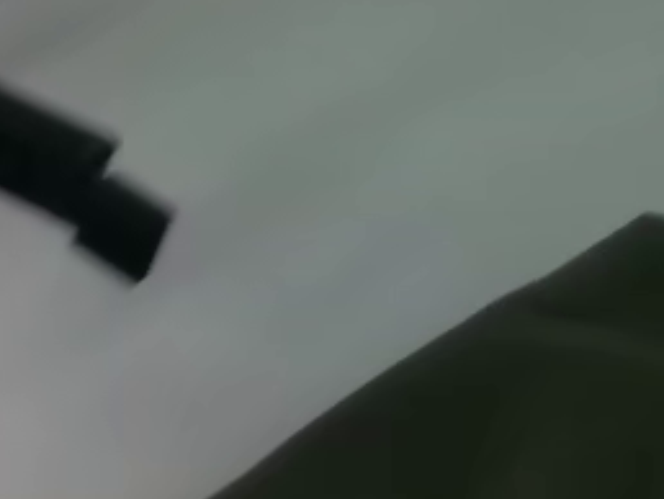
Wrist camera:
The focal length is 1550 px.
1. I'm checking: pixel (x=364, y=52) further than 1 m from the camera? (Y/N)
N
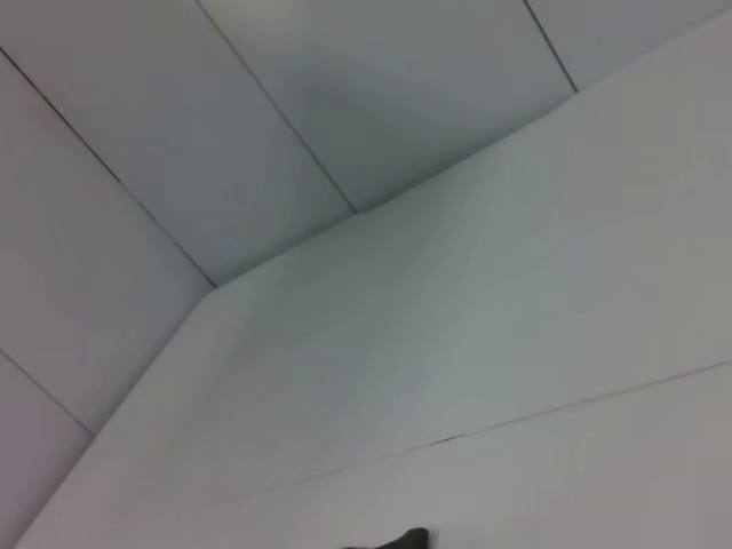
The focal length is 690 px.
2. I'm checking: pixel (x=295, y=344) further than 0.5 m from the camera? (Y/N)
Y
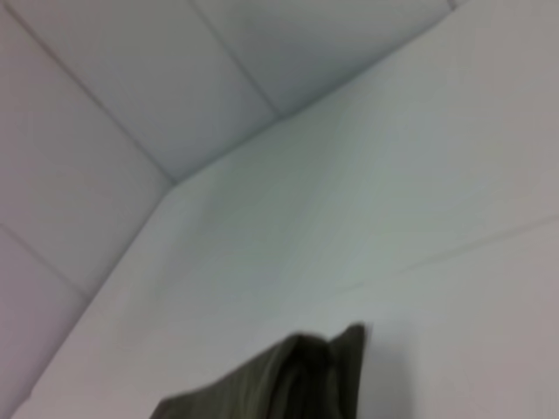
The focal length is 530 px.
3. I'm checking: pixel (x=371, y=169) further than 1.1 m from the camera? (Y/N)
N
